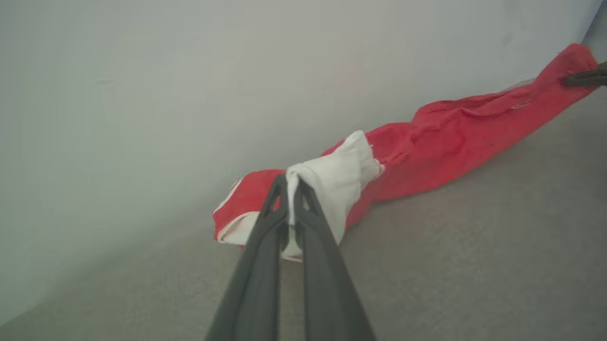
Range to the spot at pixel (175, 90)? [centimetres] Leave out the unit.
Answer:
33.1
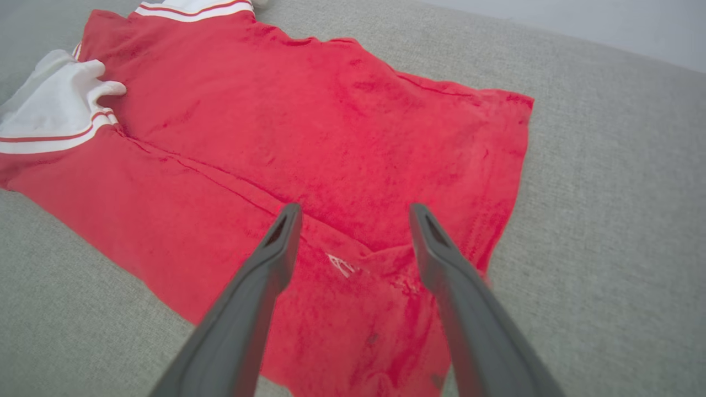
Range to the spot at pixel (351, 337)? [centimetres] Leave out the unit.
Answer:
13.8
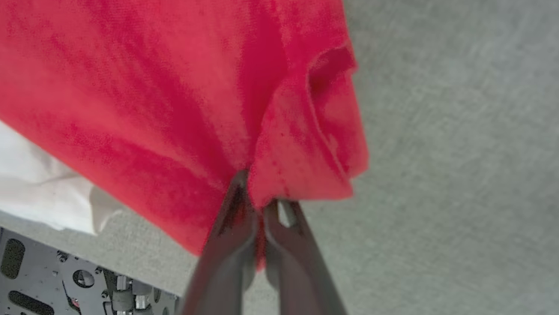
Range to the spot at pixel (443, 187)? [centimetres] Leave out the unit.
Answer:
13.6
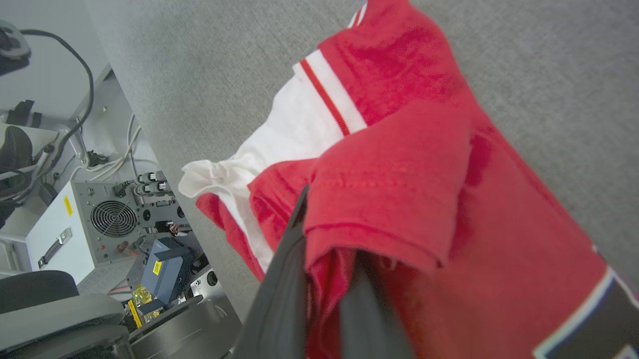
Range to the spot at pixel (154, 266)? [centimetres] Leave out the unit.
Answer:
50.3
